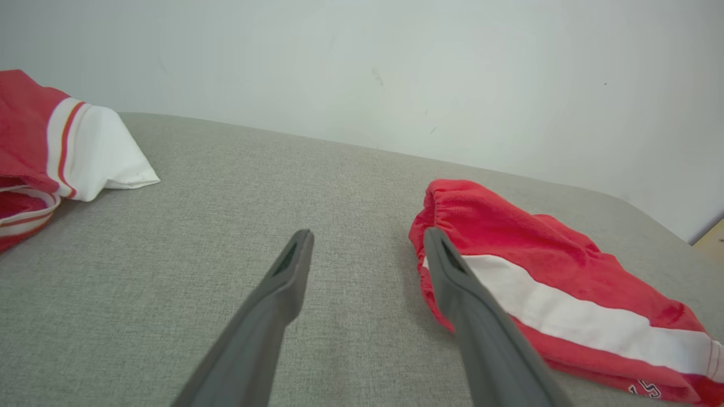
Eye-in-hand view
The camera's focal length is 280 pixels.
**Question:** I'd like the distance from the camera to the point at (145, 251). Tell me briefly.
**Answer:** 18.8 centimeters.

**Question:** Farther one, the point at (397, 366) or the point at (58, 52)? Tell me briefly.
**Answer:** Looks like the point at (58, 52).

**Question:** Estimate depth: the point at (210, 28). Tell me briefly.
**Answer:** Around 50.4 centimeters.

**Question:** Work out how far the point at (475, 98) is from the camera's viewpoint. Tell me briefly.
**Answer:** 63.0 centimeters from the camera.

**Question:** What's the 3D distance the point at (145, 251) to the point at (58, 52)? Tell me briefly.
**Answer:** They're about 61.3 centimeters apart.

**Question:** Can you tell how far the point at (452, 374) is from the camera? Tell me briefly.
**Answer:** It's about 17.0 centimeters away.

